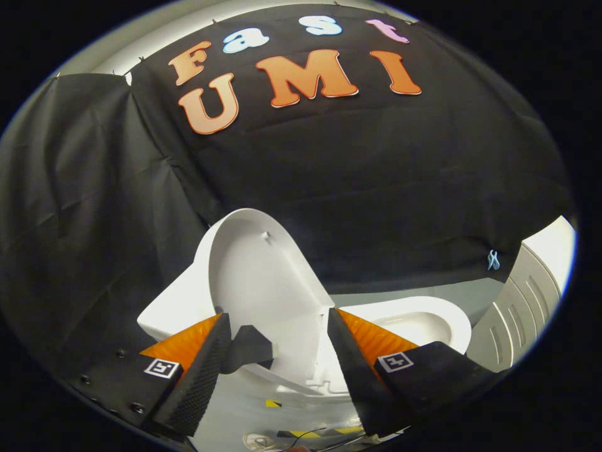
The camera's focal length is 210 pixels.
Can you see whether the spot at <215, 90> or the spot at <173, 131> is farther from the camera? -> the spot at <173, 131>
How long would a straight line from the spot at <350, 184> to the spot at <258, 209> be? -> approx. 49.6 centimeters
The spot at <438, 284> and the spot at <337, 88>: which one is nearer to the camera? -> the spot at <337, 88>
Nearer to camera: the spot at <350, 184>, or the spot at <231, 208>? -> the spot at <350, 184>
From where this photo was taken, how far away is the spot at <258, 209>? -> approx. 107.2 centimeters
